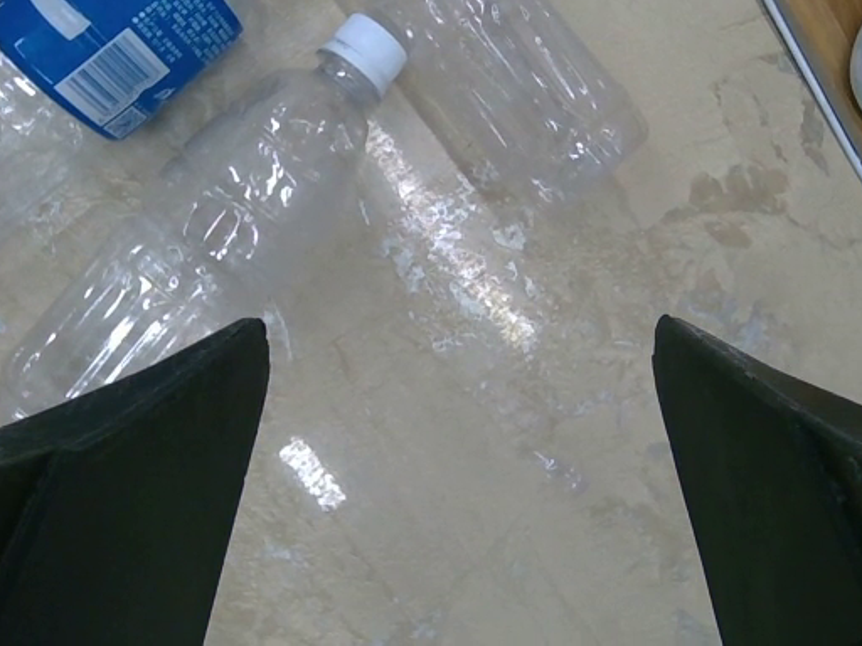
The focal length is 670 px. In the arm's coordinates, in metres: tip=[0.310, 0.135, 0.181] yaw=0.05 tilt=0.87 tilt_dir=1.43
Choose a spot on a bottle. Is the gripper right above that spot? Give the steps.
Bottle: at (226, 226)
Spot straight below the gripper: (386, 279)
Error right in the image ≈ -0.066 m
Error up in the image ≈ 0.025 m
Image right, in the arm's axes = (cos(yaw), sin(yaw)) = (cos(0.05), sin(0.05)) = (0.999, 0.050)
Image up, in the arm's axes = (-sin(yaw), cos(yaw)) = (-0.050, 0.999)
Move = error right × image right + error up × image up = -0.066 × (0.999, 0.050) + 0.025 × (-0.050, 0.999) = (-0.067, 0.022) m
Goal = tip + move = (0.310, 0.135) + (-0.067, 0.022) = (0.243, 0.157) m
Length of the move = √((-0.067)² + 0.022²) = 0.071 m
Lined up (within 0.02 m)? 0.071 ≥ 0.02, so no
